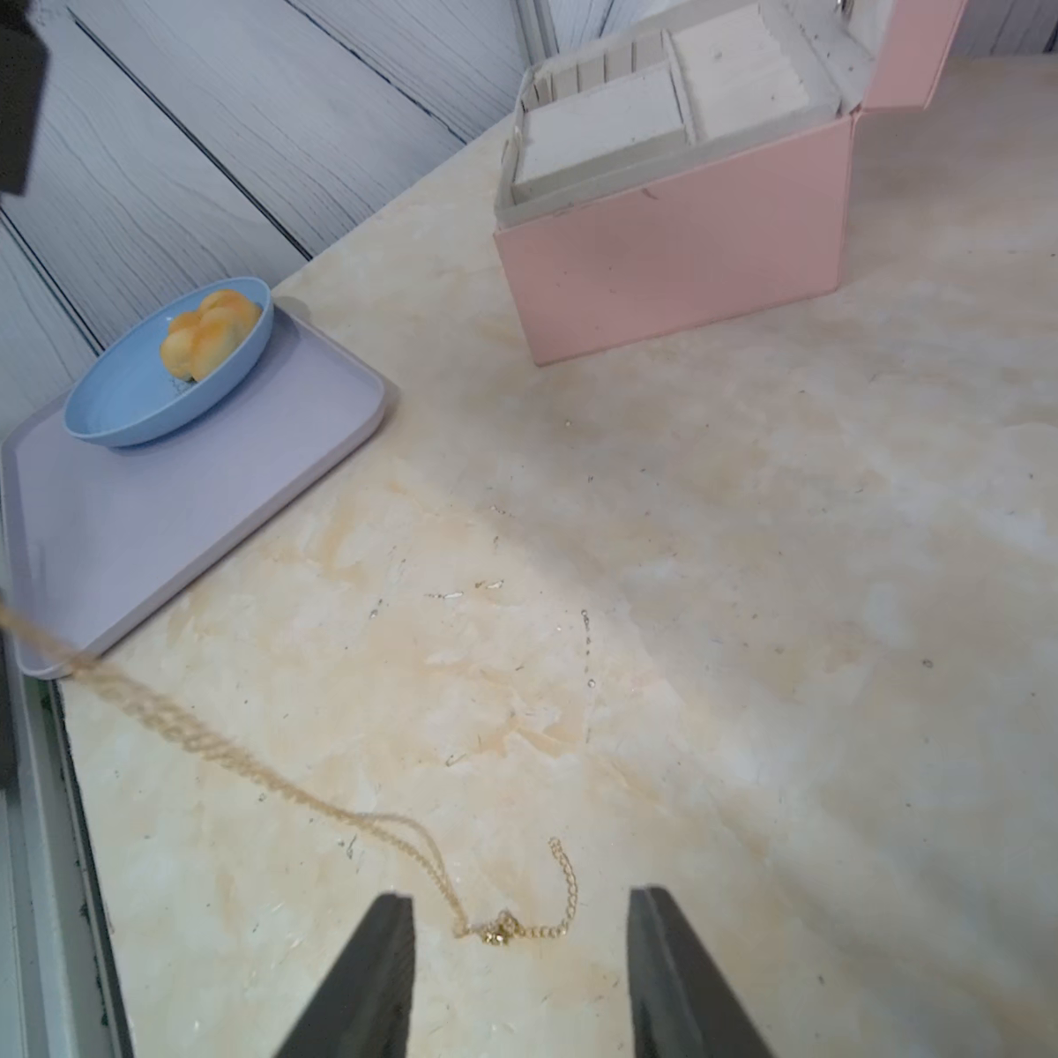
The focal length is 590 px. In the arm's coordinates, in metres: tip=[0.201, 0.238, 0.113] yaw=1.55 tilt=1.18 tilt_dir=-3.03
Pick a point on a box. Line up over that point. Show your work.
Box: pixel (739, 200)
Going straight down, the gripper lands at: (631, 985)
Offset right in the picture ≈ 0.095 m
Offset up in the picture ≈ 0.279 m
Picture right, in the arm's axes = (cos(yaw), sin(yaw)) = (cos(1.55), sin(1.55)) = (0.021, 1.000)
Picture up, in the arm's axes = (-sin(yaw), cos(yaw)) = (-1.000, 0.021)
Move = offset right × picture right + offset up × picture up = 0.095 × (0.021, 1.000) + 0.279 × (-1.000, 0.021) = (-0.277, 0.101) m
Target = tip + move = (0.201, 0.238) + (-0.277, 0.101) = (-0.076, 0.339) m
Length of the move = √((-0.277)² + 0.101²) = 0.295 m
Already lined up (within 0.02 m)? 0.295 ≥ 0.02, so no
